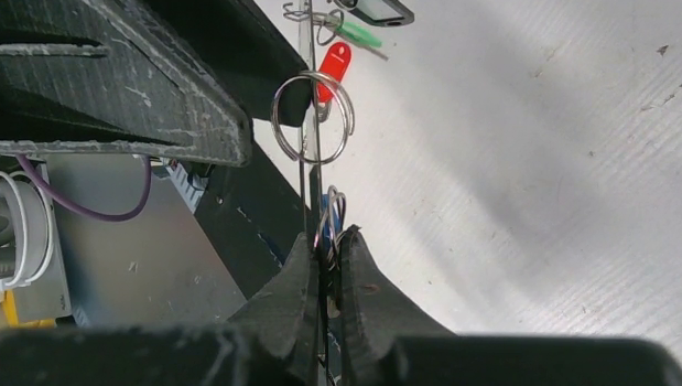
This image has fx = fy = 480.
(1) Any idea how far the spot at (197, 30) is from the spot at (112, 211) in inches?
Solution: 22.7 inches
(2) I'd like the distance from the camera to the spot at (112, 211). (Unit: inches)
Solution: 24.6 inches
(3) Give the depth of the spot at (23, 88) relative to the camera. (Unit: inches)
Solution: 4.3 inches
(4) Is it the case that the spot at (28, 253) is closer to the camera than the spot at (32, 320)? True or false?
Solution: true
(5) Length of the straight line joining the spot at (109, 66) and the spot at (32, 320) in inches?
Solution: 36.3 inches
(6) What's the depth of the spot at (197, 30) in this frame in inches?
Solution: 4.7 inches
